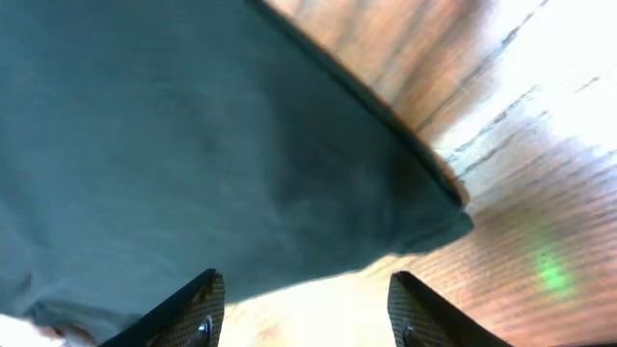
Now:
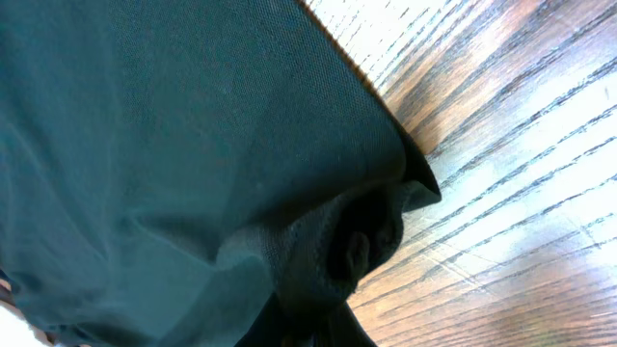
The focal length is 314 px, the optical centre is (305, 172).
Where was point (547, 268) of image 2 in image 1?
[524, 140]
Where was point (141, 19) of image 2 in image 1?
out of view
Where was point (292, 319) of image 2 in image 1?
on the gripper
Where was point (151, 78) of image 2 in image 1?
out of view
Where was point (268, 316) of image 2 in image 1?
on the gripper
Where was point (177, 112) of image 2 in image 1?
out of view
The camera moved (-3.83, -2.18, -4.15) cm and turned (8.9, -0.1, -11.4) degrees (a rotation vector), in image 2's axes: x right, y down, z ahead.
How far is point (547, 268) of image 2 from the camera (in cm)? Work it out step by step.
In image 1: (524, 140)
Lens distortion: small
Corrected for the turn = (524, 140) rotated by (-8.9, 0.1, 11.4) degrees = (524, 233)
Shift in y = 233 - 268 = -35 px
Pixels from centre = 233 - 172 = 61 px
Depth = (focal length × move down - pixels from centre × move ahead) / shift = (314 × (-2.18) - 61 × (-4.15)) / (-35) = (-684.52 - (-253.15)) / (-35) = -431.37 / (-35) = 12.3 cm
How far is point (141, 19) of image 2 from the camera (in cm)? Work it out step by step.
In image 1: out of view, so can't triangulate
Estimated depth ≈ 12.0 cm
